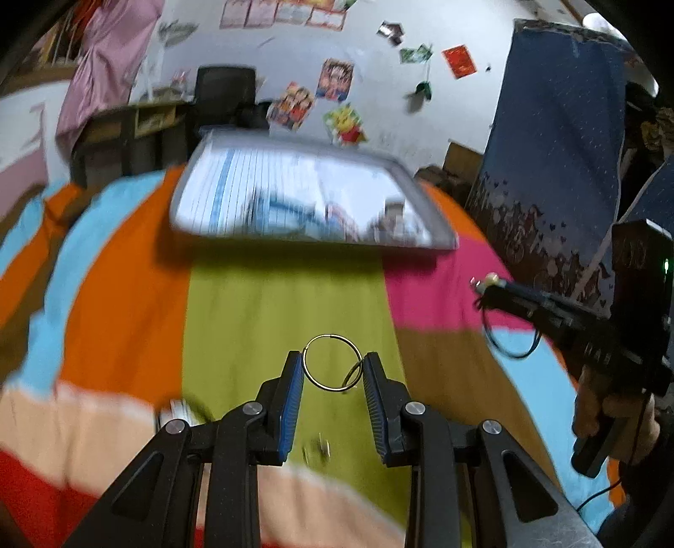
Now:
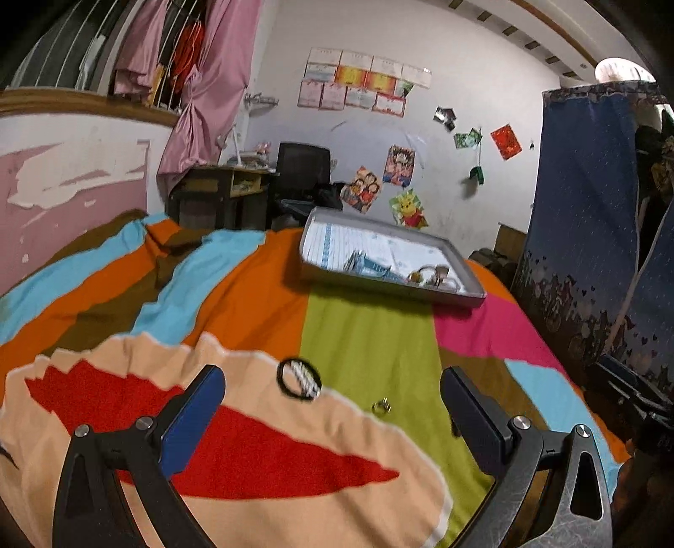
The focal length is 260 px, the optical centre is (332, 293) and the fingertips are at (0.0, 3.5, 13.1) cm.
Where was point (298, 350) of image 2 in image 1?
[180, 380]
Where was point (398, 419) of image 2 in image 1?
[343, 466]
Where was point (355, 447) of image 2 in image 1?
[282, 531]
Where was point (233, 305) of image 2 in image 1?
[88, 319]
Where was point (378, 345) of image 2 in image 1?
[301, 343]
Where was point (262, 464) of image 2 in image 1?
out of view
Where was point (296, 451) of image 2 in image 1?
out of view
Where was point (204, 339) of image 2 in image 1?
[59, 393]
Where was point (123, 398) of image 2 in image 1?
out of view
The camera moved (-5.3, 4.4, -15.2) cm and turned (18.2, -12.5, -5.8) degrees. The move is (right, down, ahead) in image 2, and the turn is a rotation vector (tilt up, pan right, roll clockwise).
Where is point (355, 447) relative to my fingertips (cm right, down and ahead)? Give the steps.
Match in image 1: (282, 531)
Lens distortion: too large to triangulate
Depth ≈ 22.8 cm
Right of the camera ≈ 2.3 cm
Down from the camera ≈ 15.5 cm
Offset = (right, down, depth) - fingertips = (2.3, 15.5, 22.8) - (0.0, 3.5, 13.1) = (2.3, 12.0, 9.7) cm
Is that point where the fingertips would close? no
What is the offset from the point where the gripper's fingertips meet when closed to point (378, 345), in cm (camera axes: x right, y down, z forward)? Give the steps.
Match in image 1: (301, 343)
Lens distortion: small
Without the rotation = (301, 343) rotated by (-18.2, 12.5, 5.8) degrees = (348, 436)
Shift in y = 436 - 345 = 91 px
Pixels from centre = 436 - 293 = 143 px
Depth = (focal length * move down - pixels from centre * move ahead) / shift = (260 * 4.4 - 143 * (-15.2)) / 91 = (1144 - (-2173.6)) / 91 = 3317.6 / 91 = 36.5 cm
Right of the camera = (x - centre x) * depth / focal length = (378 - 332) * 36.5 / 260 = 6.5 cm
Down from the camera = (y - centre y) * depth / focal length = (345 - 293) * 36.5 / 260 = 7.3 cm
Offset = (right, down, depth) - fingertips = (6.5, 7.3, 36.5) - (0.0, 3.5, 13.1) = (6.5, 3.8, 23.4) cm
Is that point where the fingertips would close? no
